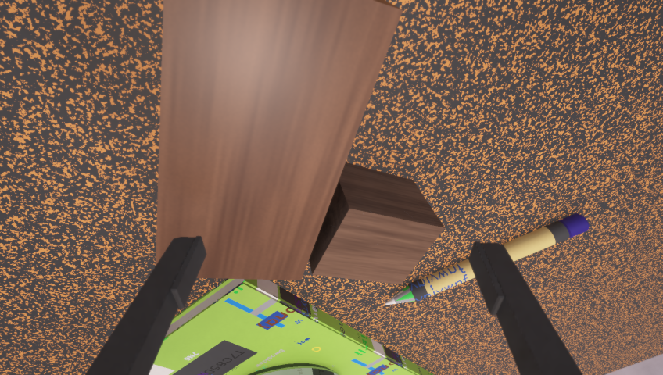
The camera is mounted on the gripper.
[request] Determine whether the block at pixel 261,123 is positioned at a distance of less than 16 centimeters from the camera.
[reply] yes
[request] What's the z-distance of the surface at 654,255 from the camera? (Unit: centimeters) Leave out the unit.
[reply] 23.8
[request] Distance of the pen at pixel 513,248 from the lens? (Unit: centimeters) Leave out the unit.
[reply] 18.4
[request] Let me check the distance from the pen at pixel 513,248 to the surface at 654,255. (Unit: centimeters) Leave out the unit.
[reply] 13.7
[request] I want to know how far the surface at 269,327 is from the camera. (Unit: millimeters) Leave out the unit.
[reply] 177
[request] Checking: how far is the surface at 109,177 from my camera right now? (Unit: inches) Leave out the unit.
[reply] 4.7
